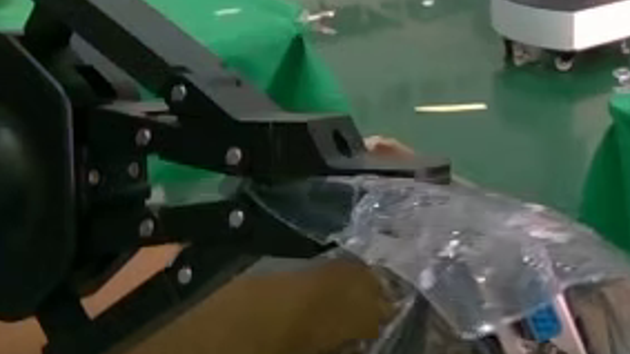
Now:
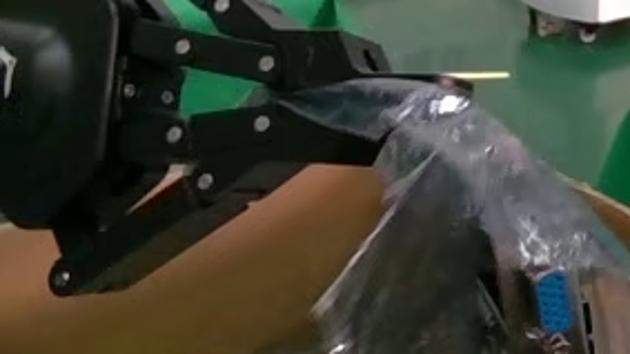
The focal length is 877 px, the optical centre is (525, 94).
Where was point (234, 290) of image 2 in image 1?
[192, 340]
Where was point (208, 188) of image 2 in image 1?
moved
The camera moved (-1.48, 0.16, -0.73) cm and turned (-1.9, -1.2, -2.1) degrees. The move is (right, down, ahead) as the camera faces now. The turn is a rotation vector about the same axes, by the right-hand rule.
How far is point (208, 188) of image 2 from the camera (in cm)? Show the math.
In image 1: it moved, so can't triangulate
Depth ≈ 23.6 cm
